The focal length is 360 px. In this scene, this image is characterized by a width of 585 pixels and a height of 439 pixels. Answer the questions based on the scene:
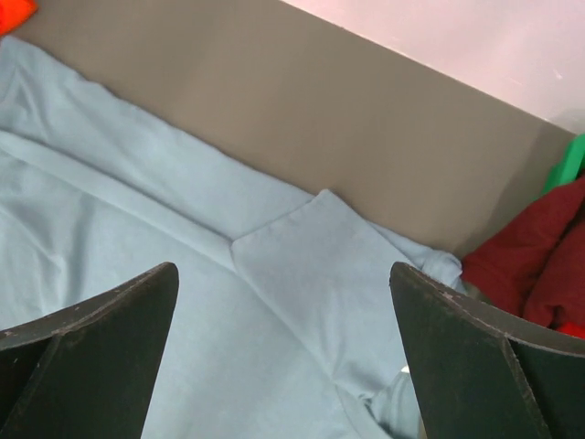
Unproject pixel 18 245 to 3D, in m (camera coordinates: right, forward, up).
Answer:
(-0.338, 0.436, -0.028)

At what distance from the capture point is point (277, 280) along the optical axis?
0.39 m

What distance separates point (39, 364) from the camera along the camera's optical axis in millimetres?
66

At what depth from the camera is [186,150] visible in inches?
16.67

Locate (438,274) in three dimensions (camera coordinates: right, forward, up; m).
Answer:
(0.145, 0.354, -0.052)

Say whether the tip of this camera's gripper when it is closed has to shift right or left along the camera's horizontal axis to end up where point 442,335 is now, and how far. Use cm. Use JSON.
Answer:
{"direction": "right", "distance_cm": 4.6}

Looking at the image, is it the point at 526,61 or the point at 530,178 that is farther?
the point at 530,178

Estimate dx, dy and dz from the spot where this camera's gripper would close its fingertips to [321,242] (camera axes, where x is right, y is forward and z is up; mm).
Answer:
(35, 240, -2)

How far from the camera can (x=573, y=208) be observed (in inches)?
12.09

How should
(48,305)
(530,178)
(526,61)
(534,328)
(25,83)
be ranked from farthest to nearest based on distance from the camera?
(25,83)
(48,305)
(530,178)
(526,61)
(534,328)

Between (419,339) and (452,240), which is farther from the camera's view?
(452,240)

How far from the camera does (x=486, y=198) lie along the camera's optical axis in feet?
1.24

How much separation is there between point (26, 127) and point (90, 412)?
504mm

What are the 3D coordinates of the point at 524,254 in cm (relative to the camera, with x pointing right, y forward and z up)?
(20.0, 30.5, -2.8)

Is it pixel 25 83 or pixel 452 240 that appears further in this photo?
pixel 25 83

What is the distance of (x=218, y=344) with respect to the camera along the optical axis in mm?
392

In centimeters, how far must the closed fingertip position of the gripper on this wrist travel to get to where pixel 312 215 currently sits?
24.7

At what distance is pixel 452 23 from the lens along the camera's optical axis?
334mm

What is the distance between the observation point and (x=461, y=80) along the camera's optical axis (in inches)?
15.63

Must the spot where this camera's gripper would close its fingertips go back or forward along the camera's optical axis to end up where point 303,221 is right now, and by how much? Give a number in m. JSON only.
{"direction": "forward", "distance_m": 0.245}

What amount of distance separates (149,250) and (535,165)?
0.44m

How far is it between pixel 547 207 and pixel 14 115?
24.33 inches

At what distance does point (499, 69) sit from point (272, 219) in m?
0.28

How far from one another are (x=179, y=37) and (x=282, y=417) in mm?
465

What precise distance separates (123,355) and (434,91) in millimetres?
409

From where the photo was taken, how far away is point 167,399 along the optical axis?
390 millimetres

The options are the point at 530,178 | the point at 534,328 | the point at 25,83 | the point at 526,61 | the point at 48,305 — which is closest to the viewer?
the point at 534,328
